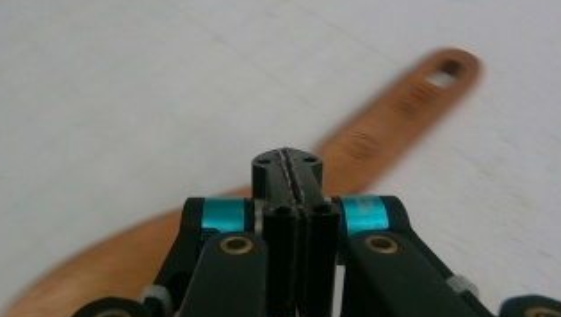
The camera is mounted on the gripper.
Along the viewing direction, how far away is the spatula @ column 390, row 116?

17.3 cm

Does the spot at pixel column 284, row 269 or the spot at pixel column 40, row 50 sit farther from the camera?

the spot at pixel column 40, row 50

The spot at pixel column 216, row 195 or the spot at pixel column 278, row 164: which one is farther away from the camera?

the spot at pixel column 216, row 195

